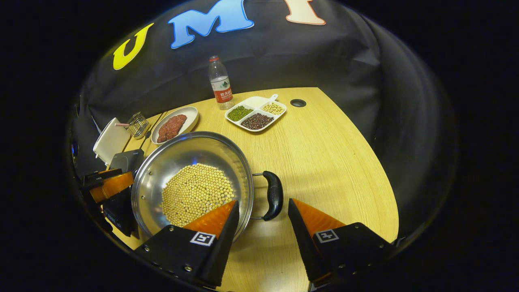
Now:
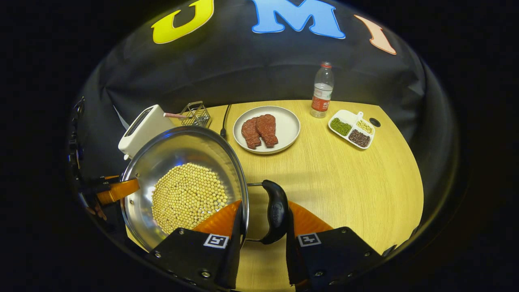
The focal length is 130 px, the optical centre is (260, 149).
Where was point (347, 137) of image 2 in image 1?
[239, 122]
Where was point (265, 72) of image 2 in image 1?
[184, 79]
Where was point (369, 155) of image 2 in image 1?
[267, 138]
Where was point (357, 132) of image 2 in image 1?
[258, 116]
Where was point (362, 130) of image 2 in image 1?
[266, 112]
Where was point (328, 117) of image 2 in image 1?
[235, 107]
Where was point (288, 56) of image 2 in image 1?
[198, 61]
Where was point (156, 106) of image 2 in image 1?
[114, 119]
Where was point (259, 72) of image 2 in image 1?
[180, 80]
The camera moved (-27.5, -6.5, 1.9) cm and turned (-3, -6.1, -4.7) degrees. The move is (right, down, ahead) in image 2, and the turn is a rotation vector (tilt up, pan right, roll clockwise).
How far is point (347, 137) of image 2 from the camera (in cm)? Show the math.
Same point in image 1: (239, 122)
Lens distortion: too large to triangulate
Estimated depth ~ 32.6 cm
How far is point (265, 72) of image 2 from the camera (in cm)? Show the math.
Same point in image 1: (184, 79)
Lens distortion: too large to triangulate
Estimated depth ~ 41.2 cm
